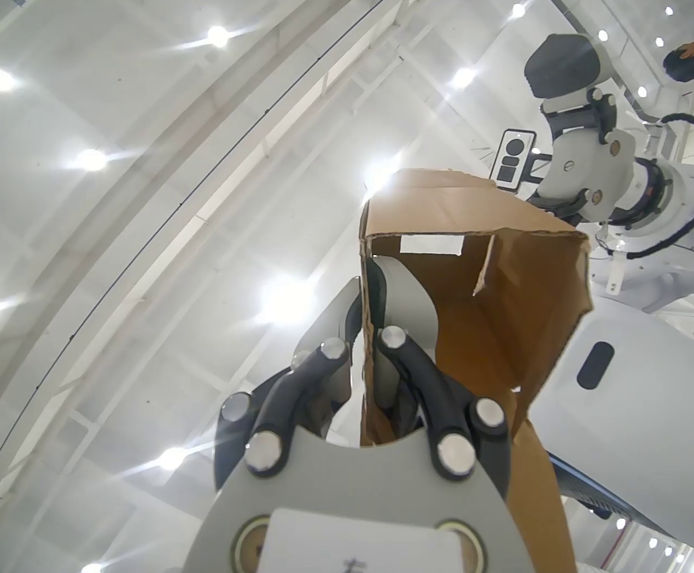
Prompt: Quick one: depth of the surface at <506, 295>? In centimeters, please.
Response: approx. 14.7 centimeters

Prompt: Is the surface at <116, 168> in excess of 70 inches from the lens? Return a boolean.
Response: true

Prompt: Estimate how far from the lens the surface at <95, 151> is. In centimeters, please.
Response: approx. 310.5 centimeters

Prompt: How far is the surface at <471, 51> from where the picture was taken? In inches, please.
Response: approx. 133.3 inches

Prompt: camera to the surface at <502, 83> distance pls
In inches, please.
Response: approx. 133.9 inches

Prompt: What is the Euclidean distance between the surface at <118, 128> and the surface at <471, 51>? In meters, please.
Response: approx. 4.966 meters

